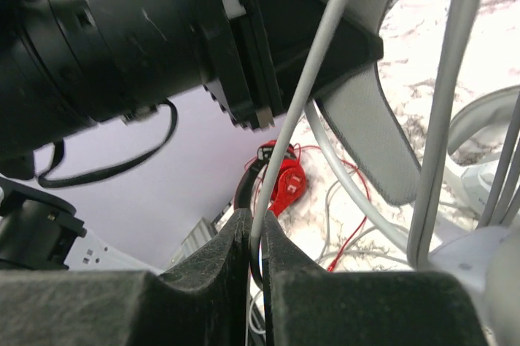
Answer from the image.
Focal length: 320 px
1. Is the red-and-black headphones positioned less than 20 centimeters from the arm's fingertips? Return a boolean.
false
